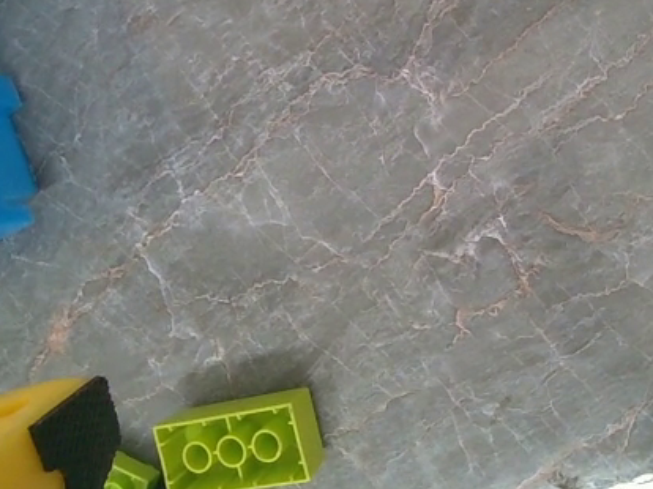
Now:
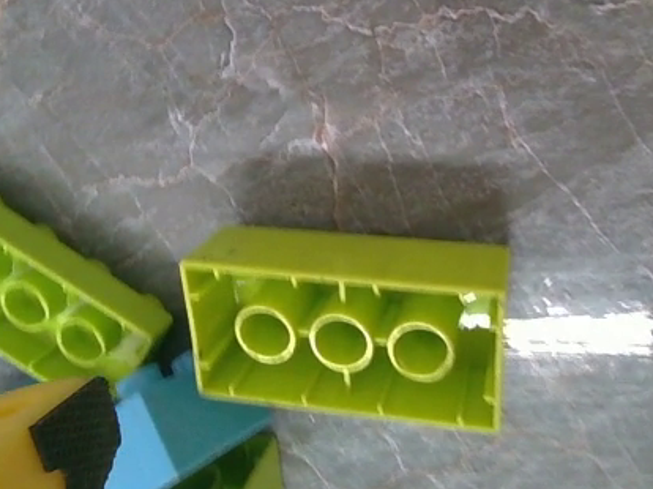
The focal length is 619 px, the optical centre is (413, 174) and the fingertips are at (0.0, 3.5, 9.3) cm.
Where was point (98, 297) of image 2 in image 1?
[119, 465]
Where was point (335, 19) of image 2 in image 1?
[213, 299]
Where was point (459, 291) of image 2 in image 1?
[273, 407]
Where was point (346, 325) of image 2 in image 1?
[232, 442]
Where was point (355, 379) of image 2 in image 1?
[244, 473]
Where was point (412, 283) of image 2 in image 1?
[254, 409]
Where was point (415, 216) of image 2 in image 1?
[267, 384]
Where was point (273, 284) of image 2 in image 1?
[199, 430]
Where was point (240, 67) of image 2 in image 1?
[177, 329]
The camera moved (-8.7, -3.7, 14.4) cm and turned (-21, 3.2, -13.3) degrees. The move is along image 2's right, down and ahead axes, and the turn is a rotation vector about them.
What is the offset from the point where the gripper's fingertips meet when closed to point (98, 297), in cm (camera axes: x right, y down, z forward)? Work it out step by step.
Match in image 1: (119, 465)
Lens distortion: small
Corrected for the turn = (119, 465) rotated by (21, -3.2, 13.3) degrees = (69, 152)
Parallax in y = 152 - 297 = -145 px
Pixels from centre = 152 - 174 = -22 px
Depth = (focal length * move down - pixels from centre * move ahead) / parallax = (619 * (-3.7) - (-22) * 14.4) / (-145) = (-2290.3 - (-316.8)) / (-145) = -1973.5 / (-145) = 13.6 cm
Right of the camera = (x - centre x) * depth / focal length = (98 - 413) * 13.6 / 619 = -6.9 cm
Down from the camera = (y - centre y) * depth / focal length = (297 - 174) * 13.6 / 619 = 2.7 cm
From the fingertips = (right, down, depth) - fingertips = (-6.9, 2.7, 13.6) - (0.0, 3.5, 9.3) = (-6.9, -0.8, 4.3) cm
Is that point where the fingertips would close? no
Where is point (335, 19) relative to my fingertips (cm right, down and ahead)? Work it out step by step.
Match in image 1: (213, 299)
Lens distortion: small
Corrected for the turn = (213, 299) rotated by (21, -3.2, 13.3) degrees = (175, 16)
Parallax in x = 175 - 335 = -160 px
Pixels from centre = 175 - 413 = -238 px
Depth = (focal length * move right - pixels from centre * move ahead) / parallax = (619 * (-8.7) - (-238) * 14.4) / (-160) = (-5385.3 - (-3427.2)) / (-160) = -1958.1 / (-160) = 12.2 cm
Right of the camera = (x - centre x) * depth / focal length = (335 - 413) * 12.2 / 619 = -1.5 cm
Down from the camera = (y - centre y) * depth / focal length = (19 - 174) * 12.2 / 619 = -3.1 cm
From the fingertips = (right, down, depth) - fingertips = (-1.5, -3.1, 12.2) - (0.0, 3.5, 9.3) = (-1.5, -6.6, 2.9) cm
Is that point where the fingertips would close? no
